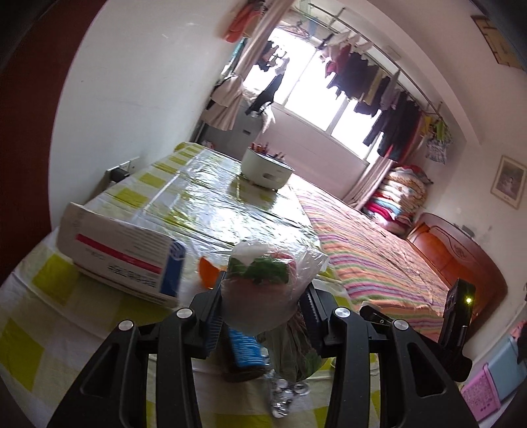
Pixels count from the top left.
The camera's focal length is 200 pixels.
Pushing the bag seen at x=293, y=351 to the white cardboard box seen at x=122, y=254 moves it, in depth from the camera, farther
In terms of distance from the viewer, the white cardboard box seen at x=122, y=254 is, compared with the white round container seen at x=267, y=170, closer.
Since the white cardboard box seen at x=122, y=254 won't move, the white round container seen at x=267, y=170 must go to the left in the image to meet it.
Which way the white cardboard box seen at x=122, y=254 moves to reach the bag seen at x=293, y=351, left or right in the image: right.
